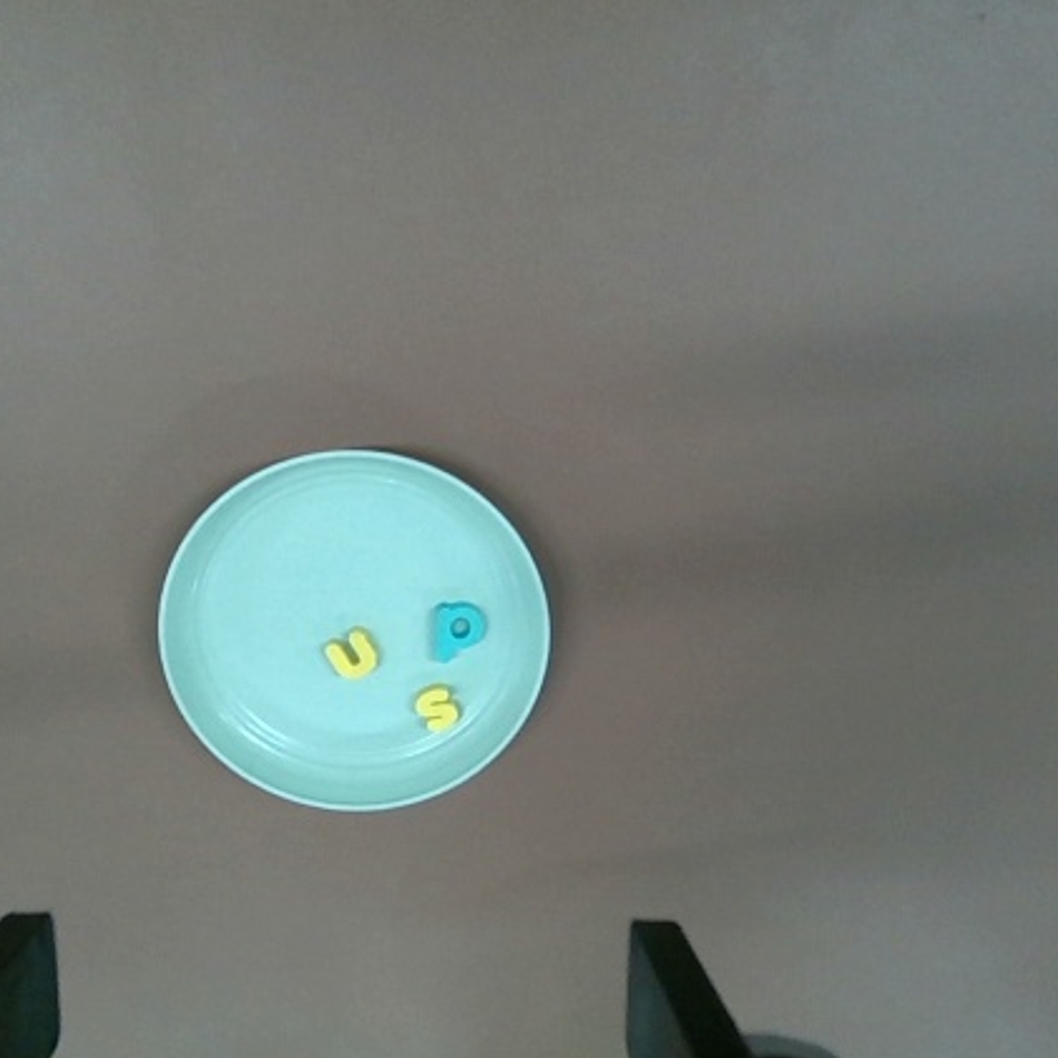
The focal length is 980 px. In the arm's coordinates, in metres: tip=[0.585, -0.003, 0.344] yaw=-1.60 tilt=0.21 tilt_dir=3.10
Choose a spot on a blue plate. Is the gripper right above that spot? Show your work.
Blue plate: at (322, 546)
Going straight down, the gripper lands at: (388, 491)
Offset right in the picture: about -0.033 m
Offset up in the picture: about -0.029 m
Picture right, in the arm's axes = (cos(yaw), sin(yaw)) = (cos(-1.60), sin(-1.60)) = (-0.029, -1.000)
Picture up, in the arm's axes = (-sin(yaw), cos(yaw)) = (1.000, -0.029)
Move = offset right * picture right + offset up * picture up = -0.033 * (-0.029, -1.000) + (-0.029) * (1.000, -0.029) = (-0.028, 0.034) m
Goal = tip + move = (0.585, -0.003) + (-0.028, 0.034) = (0.557, 0.031) m
Length of the move = sqrt((-0.028)^2 + 0.034^2) = 0.044 m
Lined up (within 0.02 m)? 0.044 >= 0.02, so no
